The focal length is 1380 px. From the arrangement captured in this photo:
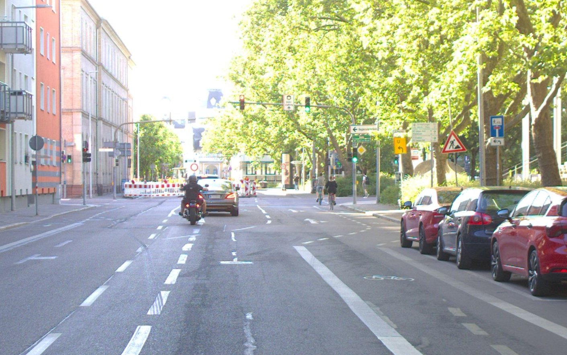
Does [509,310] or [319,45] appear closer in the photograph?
[509,310]

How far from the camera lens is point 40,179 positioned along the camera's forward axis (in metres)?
64.0

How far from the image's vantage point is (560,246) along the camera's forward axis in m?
18.4

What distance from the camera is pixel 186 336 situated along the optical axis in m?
13.5

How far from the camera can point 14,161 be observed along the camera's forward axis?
55.0 meters

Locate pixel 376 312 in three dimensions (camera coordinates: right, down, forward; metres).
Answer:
(1.09, 1.57, 16.17)

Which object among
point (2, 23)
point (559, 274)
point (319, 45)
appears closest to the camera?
point (559, 274)

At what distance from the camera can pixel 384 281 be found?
21.4 m

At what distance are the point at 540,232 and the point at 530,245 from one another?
69cm

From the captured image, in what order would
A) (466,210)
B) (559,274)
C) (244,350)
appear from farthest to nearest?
(466,210), (559,274), (244,350)

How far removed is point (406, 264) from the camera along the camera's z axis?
25.5 metres

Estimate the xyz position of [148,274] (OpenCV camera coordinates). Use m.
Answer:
(-2.17, 1.53, 21.97)

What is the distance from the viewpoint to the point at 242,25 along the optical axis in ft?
205

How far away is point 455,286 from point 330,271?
305 cm

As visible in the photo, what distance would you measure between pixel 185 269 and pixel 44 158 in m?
42.9

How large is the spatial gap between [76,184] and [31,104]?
21.8 metres

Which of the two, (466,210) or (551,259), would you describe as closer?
(551,259)

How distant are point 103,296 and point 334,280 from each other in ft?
14.0

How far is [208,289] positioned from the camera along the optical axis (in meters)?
19.0

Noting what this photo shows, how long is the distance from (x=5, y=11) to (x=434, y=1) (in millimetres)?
17664

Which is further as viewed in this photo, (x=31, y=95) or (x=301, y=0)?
(x=301, y=0)

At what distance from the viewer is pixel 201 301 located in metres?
17.4

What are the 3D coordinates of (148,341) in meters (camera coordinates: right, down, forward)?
(-1.28, 1.54, 13.00)
